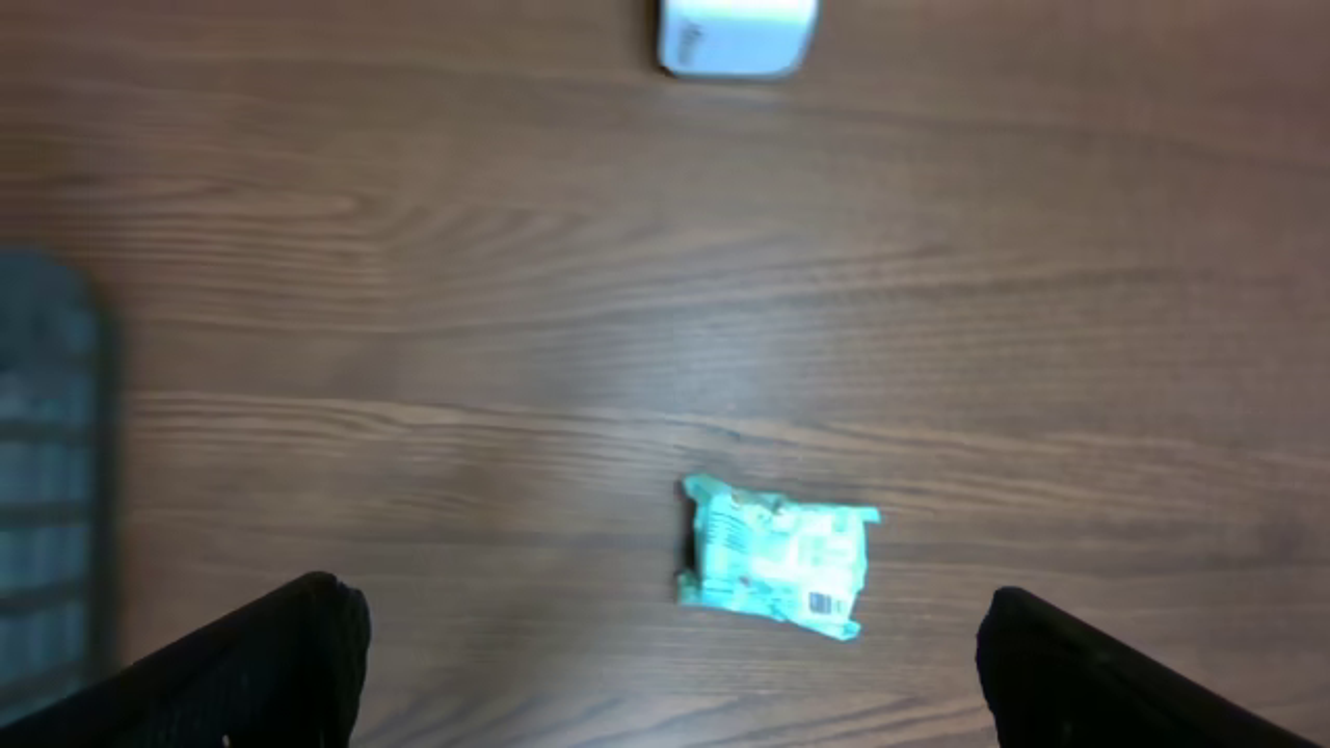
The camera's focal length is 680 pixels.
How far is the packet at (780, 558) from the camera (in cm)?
39.8
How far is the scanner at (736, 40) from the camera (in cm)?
41.4
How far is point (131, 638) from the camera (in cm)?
36.3
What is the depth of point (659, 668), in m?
0.393
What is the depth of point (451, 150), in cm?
41.6
